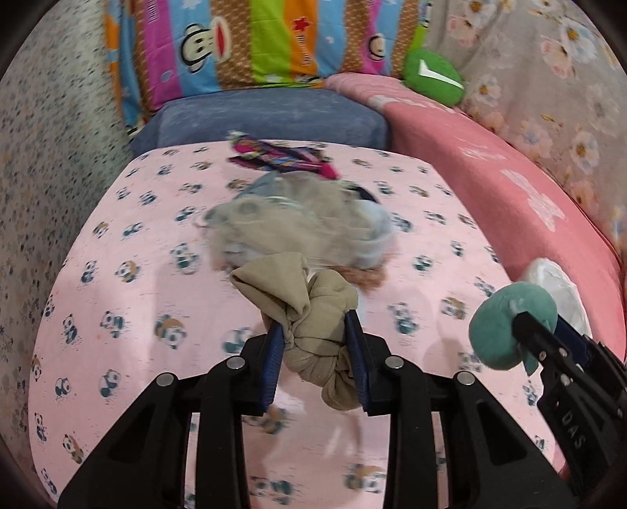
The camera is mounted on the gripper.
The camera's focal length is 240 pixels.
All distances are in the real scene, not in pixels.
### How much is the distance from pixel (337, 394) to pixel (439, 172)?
0.651 m.

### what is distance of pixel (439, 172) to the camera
0.578 m.

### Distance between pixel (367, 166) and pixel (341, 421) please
0.402 m.

